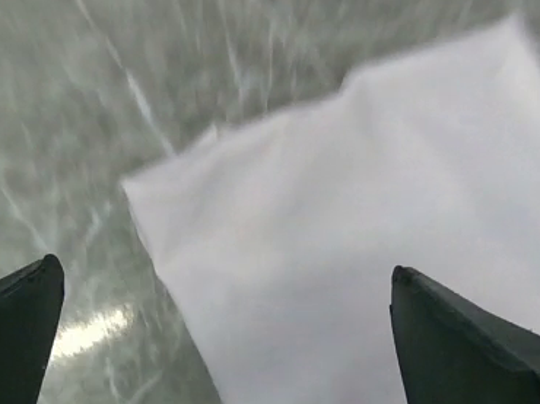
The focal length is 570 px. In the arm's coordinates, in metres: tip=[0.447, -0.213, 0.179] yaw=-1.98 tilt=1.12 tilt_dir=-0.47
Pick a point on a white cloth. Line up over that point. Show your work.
White cloth: pixel (445, 168)
Going straight down, the gripper lands at: (196, 313)
Error right in the image ≈ 0.149 m
Error up in the image ≈ 0.091 m
Image right, in the arm's axes = (cos(yaw), sin(yaw)) = (cos(-1.98), sin(-1.98)) = (-0.398, -0.917)
Image up, in the arm's axes = (-sin(yaw), cos(yaw)) = (0.917, -0.398)
Move = error right × image right + error up × image up = 0.149 × (-0.398, -0.917) + 0.091 × (0.917, -0.398) = (0.024, -0.173) m
Goal = tip + move = (0.447, -0.213) + (0.024, -0.173) = (0.471, -0.386) m
Distance to move = √(0.024² + (-0.173)²) = 0.175 m
Lined up to begin with (within 0.02 m)? 0.175 ≥ 0.02, so no
